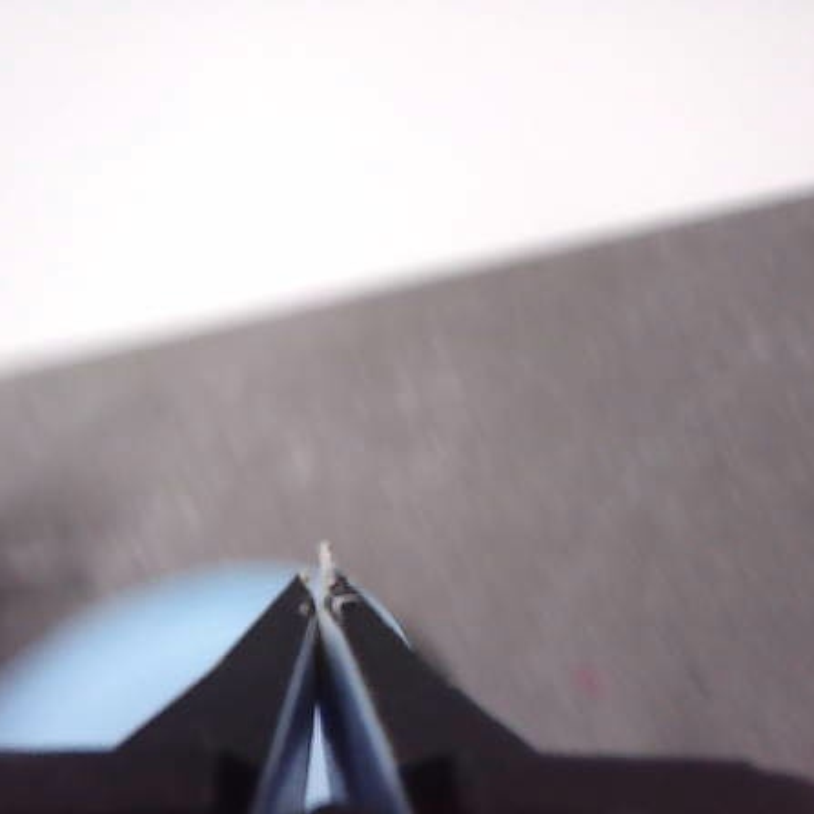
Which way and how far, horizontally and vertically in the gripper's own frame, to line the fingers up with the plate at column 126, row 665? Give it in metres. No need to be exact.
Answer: 0.09 m left and 0.16 m down
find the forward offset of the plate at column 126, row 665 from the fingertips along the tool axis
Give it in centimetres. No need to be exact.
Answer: about 19 cm
